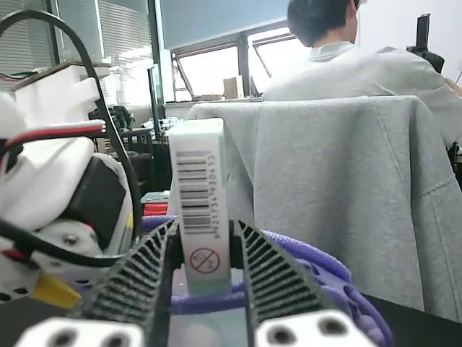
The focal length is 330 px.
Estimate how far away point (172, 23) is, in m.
2.806
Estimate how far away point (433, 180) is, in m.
0.472
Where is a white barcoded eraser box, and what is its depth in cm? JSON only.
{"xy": [211, 263], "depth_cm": 12.5}
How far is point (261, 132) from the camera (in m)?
0.572
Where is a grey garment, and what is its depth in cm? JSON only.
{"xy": [347, 176], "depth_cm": 51.8}
